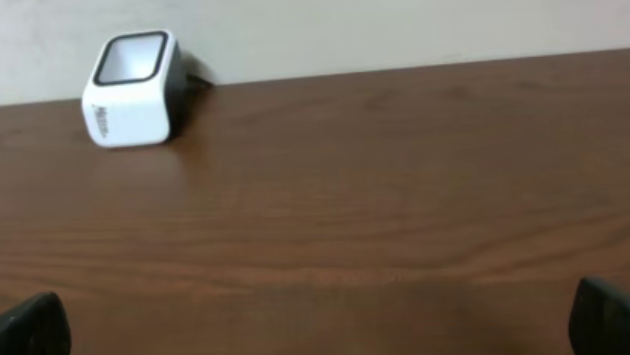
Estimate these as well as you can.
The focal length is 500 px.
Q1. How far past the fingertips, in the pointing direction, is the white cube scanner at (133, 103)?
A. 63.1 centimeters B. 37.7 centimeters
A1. B

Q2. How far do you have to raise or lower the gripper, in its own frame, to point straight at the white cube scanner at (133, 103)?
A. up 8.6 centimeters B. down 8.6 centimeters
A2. B

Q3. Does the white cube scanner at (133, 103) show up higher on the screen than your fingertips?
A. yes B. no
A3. A

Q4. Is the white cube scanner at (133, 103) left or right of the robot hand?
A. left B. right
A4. A

